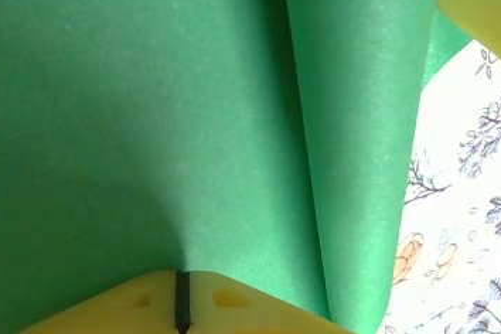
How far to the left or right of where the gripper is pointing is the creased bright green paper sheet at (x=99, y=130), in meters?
Left: 0.011 meters.
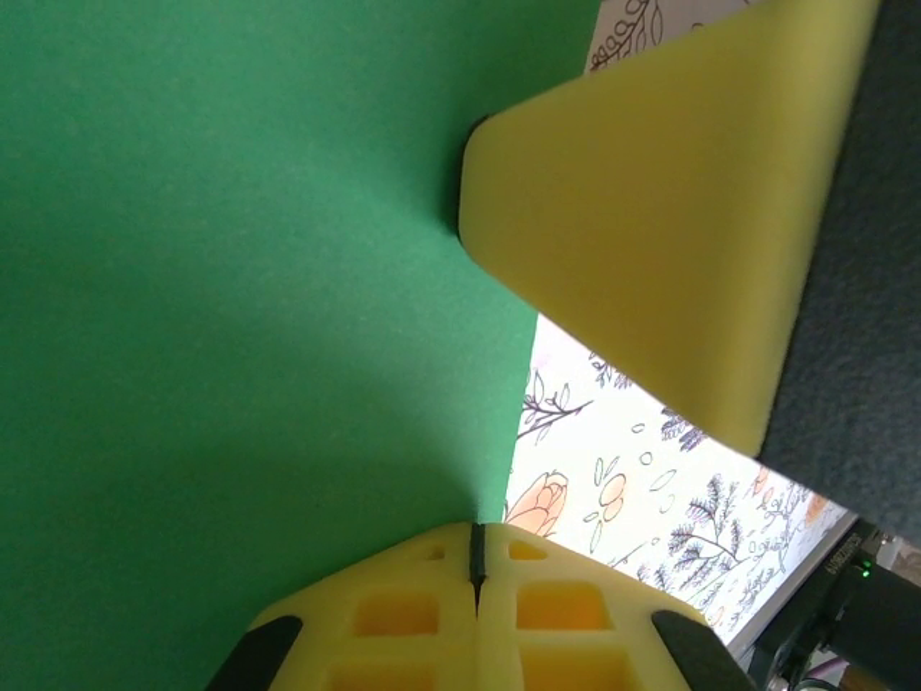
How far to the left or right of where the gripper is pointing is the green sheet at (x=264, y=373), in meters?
Left: 0.023 meters.
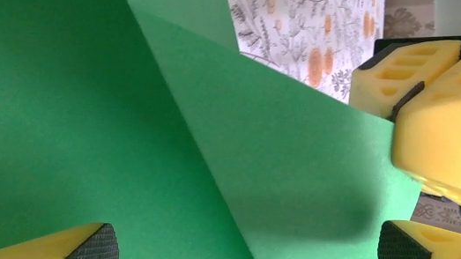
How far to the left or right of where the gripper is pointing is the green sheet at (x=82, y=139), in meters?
Left: 0.058 meters.
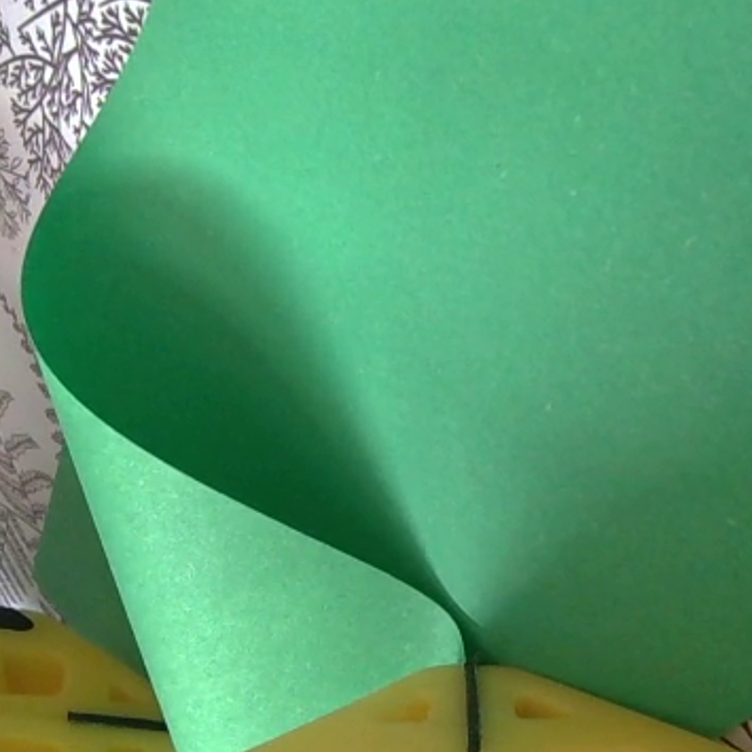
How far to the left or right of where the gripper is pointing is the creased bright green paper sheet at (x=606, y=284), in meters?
Right: 0.010 meters.
